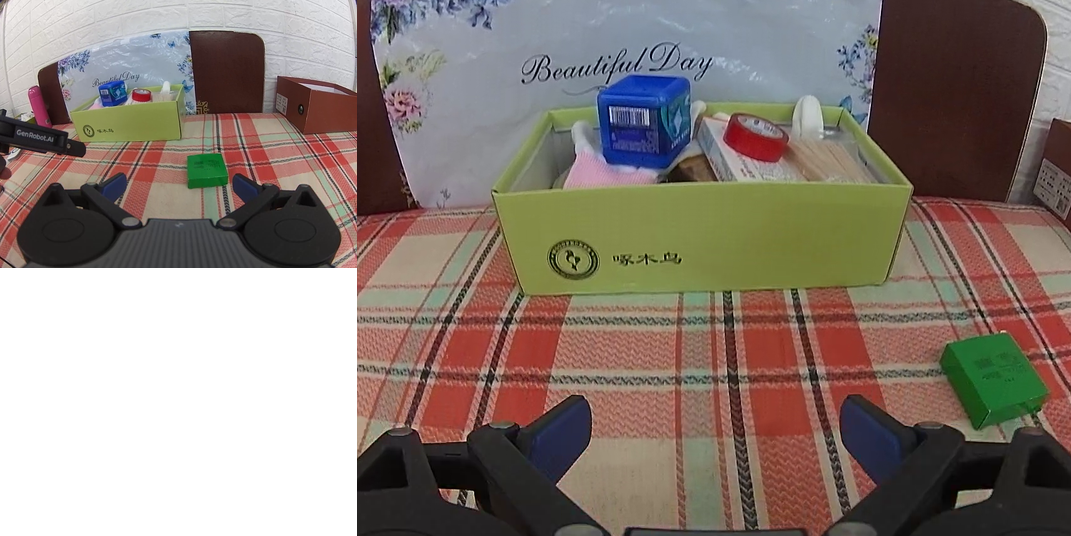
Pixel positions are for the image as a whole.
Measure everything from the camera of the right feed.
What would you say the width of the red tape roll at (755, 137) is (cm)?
I'd estimate 4.8 cm.
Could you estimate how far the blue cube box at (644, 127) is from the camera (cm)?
30.5 cm, roughly.
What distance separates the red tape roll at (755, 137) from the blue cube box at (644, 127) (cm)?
Around 8.0 cm, point to point.
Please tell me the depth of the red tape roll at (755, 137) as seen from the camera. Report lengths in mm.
I'd estimate 321 mm.
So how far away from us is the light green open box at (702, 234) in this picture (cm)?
Roughly 30.1 cm from the viewpoint.
